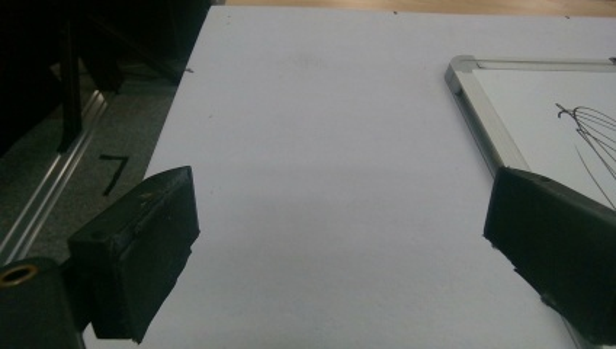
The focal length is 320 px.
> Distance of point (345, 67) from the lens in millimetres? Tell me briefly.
Its depth is about 278 mm.
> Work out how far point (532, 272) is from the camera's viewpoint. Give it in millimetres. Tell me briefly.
Around 78 mm.
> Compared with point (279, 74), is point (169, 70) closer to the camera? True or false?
False.
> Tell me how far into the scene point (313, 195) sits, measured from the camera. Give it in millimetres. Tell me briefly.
189 mm or so.
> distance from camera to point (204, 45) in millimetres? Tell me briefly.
Looks like 289 mm.
